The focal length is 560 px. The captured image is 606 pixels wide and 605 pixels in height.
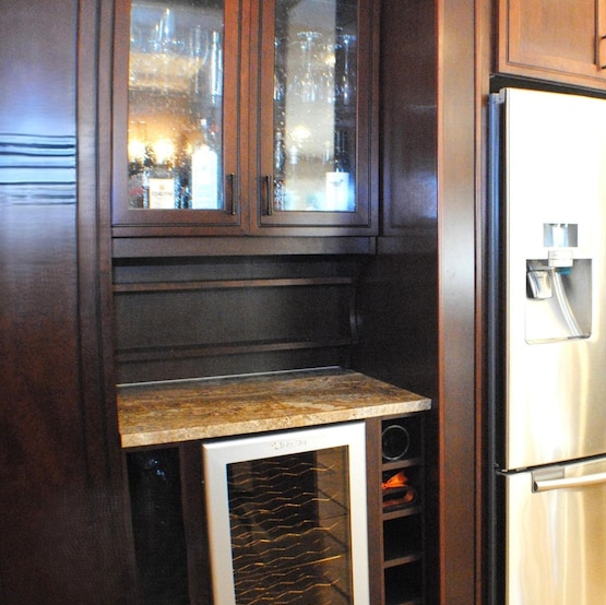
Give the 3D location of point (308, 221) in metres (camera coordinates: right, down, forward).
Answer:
(0.02, -0.26, 1.80)

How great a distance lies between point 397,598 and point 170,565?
0.70m

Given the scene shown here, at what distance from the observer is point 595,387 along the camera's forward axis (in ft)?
5.64

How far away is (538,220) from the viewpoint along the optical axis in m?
1.61

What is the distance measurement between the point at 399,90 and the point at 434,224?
1.56 feet

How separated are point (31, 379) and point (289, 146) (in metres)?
1.01

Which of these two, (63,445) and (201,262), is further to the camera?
(201,262)

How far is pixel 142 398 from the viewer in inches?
69.8

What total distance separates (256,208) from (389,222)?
444 mm

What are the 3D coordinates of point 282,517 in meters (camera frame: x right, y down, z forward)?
(-0.06, 0.60, 1.60)

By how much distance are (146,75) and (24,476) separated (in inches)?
43.9

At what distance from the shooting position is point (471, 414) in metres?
1.65

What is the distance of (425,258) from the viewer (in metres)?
1.64

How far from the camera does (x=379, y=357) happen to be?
195 centimetres

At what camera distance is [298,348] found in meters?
2.09

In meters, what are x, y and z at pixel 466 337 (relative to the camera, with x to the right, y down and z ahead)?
(0.47, 0.10, 1.62)

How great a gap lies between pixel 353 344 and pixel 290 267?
0.38 m

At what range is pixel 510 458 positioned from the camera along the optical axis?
1634mm

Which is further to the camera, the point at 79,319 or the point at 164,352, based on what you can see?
the point at 164,352

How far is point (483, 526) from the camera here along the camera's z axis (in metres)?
1.69
